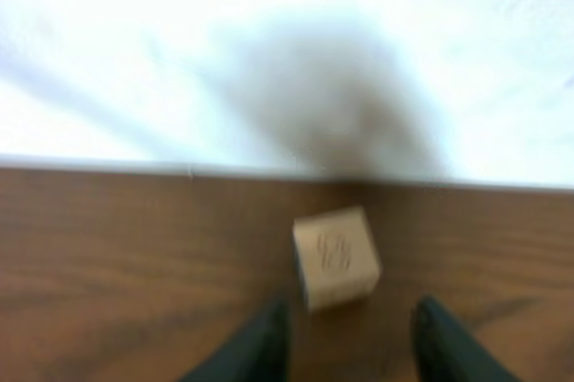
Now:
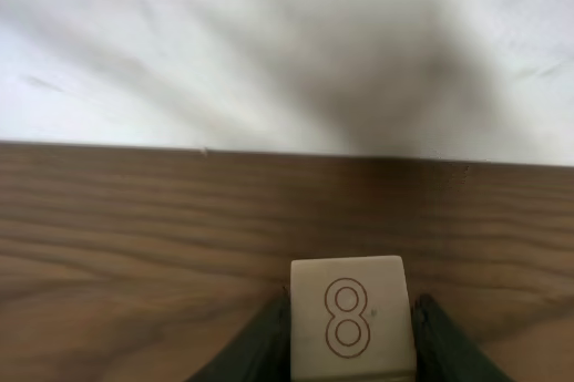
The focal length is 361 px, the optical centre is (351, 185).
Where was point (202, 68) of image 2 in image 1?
[191, 103]
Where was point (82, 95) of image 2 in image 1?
[82, 127]
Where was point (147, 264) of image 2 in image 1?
[137, 277]
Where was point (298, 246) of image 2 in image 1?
[275, 258]
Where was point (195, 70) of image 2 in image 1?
[185, 105]
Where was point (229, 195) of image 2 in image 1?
[213, 214]
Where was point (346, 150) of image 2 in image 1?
[314, 174]
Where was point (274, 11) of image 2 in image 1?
[252, 59]
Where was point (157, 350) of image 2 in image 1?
[145, 354]
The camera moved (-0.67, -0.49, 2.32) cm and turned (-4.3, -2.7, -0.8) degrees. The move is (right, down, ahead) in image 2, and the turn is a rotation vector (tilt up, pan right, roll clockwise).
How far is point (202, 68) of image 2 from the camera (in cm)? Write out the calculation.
Same point in image 1: (191, 103)
Lens distortion: small
Corrected for the turn = (191, 103) rotated by (4.3, 2.7, 0.8) degrees = (209, 74)
Disparity in x = 209 − 202 = 7 px, too small to triangulate
Estimated depth ≈ 13.2 cm
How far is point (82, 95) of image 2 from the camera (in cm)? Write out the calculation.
Same point in image 1: (82, 127)
Lens distortion: small
Corrected for the turn = (82, 127) rotated by (4.3, 2.7, 0.8) degrees = (105, 98)
Disparity in x = 105 − 82 = 23 px
Pixels from centre = 105 − 351 = -246 px
Depth = (focal length × move right − pixels from centre × move ahead) / disparity = (361 × (-0.67) − (-246) × 2.32) / 23 = (-241.87 − (-570.72)) / 23 = 328.85 / 23 = 14.3 cm
